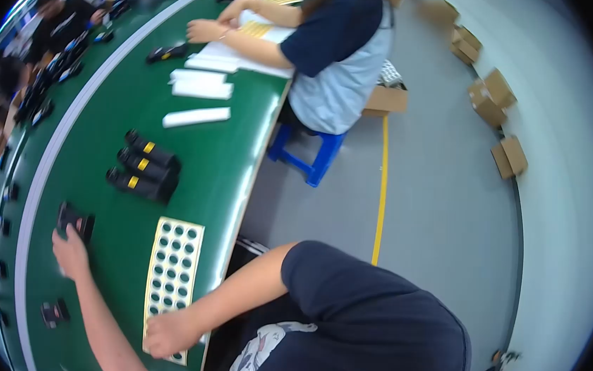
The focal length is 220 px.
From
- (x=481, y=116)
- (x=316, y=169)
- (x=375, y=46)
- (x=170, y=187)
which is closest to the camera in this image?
(x=170, y=187)

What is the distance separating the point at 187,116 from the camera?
459mm

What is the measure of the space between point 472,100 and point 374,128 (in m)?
1.77

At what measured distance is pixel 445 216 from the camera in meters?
1.27

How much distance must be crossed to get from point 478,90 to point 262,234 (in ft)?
9.43

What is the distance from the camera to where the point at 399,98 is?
162.7cm

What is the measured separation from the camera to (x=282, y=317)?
42.4 centimetres

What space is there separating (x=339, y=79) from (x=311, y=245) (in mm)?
532

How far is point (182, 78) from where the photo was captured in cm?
50.3

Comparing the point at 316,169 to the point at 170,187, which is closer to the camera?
the point at 170,187

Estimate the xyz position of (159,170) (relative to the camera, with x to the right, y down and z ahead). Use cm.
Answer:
(-27.4, -3.3, 37.1)

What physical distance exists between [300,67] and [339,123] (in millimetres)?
288

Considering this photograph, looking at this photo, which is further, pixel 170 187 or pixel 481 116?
pixel 481 116

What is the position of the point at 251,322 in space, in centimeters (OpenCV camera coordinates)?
(-11.0, 33.9, 45.1)

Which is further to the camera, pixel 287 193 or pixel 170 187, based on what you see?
pixel 287 193

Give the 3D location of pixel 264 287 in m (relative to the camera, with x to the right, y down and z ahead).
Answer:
(-0.051, 0.164, 0.318)

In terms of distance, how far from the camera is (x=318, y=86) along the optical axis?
25.73 inches

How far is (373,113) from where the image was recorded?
1.62 metres

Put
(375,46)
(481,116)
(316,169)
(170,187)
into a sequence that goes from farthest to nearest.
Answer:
(481,116) → (316,169) → (375,46) → (170,187)

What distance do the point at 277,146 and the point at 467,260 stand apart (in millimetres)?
1560

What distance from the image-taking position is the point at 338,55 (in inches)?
19.82

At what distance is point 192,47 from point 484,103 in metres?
3.10

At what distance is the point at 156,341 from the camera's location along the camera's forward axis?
0.25m
